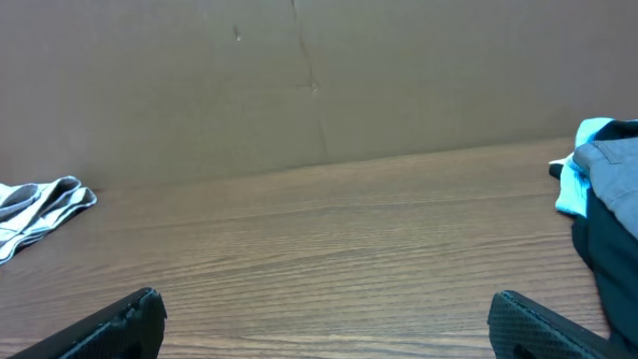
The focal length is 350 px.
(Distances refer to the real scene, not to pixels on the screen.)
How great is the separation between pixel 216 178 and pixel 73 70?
0.312 m

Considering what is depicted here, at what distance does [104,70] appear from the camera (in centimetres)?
61.8

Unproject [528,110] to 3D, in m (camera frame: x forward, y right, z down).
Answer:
(0.563, 0.345, -0.114)

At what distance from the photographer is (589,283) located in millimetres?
303

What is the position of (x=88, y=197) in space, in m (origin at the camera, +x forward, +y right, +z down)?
(0.689, -0.452, 0.035)

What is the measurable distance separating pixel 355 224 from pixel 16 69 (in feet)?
2.206

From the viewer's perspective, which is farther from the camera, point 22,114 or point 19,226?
point 22,114

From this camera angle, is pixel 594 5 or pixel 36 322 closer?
pixel 36 322

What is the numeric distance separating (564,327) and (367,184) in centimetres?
48.6

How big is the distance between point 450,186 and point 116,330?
0.483 metres

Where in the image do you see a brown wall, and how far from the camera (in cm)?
[308,76], 58.4 cm

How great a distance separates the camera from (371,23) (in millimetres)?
534

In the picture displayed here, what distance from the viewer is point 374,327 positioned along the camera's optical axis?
0.308m

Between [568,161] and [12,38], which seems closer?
[568,161]

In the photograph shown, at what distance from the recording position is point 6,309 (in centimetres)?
43.8

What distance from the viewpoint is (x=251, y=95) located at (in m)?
0.608

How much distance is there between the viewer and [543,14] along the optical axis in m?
0.500

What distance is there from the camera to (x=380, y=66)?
56.2 cm
